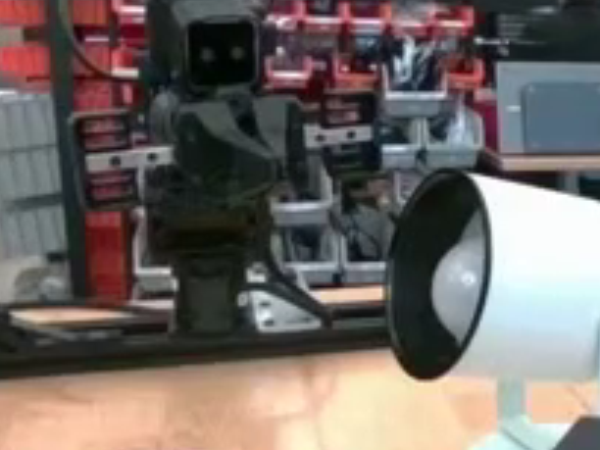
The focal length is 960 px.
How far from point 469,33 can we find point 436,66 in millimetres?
122

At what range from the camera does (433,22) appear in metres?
2.29

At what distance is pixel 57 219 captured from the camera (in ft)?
9.21

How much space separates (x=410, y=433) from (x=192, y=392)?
0.17m

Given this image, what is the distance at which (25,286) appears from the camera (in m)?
3.03

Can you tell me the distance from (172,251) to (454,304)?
31.4 centimetres

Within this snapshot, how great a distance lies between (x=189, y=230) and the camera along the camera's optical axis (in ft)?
2.48

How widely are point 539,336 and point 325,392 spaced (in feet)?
0.87

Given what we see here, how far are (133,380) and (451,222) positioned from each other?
0.31 m

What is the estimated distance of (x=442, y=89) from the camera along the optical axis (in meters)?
2.33

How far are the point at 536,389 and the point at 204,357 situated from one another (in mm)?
257

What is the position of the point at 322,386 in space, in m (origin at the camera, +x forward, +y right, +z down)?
(0.700, 0.017, 0.117)

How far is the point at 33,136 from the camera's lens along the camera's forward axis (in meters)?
2.75

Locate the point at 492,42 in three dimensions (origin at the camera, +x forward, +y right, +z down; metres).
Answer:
(2.437, 0.493, -0.470)

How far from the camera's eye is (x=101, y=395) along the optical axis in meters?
0.71

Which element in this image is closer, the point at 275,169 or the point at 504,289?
the point at 504,289

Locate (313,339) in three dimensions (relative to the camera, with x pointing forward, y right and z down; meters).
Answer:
(0.769, 0.013, 0.090)

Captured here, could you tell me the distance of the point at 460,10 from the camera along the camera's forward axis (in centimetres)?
234.2

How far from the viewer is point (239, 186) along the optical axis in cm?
56.6
